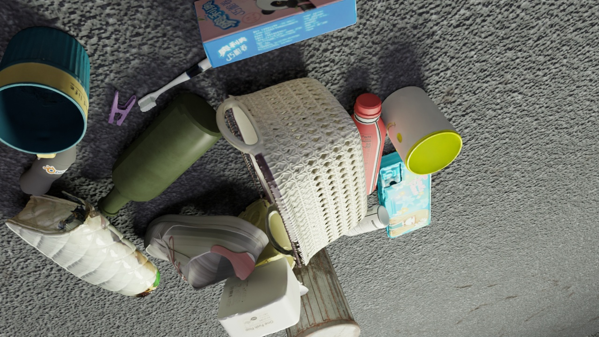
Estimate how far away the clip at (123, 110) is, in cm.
52.1
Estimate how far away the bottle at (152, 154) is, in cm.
55.6
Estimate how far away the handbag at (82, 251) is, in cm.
61.2
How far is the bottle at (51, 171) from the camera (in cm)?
53.5
